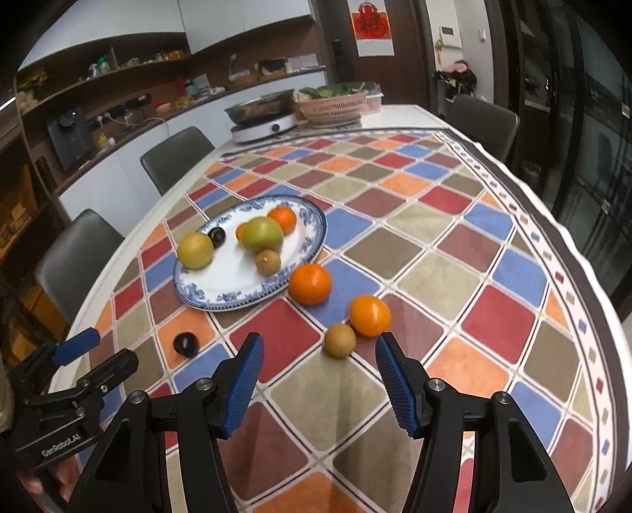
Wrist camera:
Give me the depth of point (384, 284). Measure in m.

0.233 meters.

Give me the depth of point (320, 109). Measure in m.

0.614 meters.

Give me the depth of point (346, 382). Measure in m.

0.174 meters.

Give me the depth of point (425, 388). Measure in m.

0.074 meters.

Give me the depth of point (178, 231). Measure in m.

0.396 meters.

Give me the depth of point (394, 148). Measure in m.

0.476 meters.

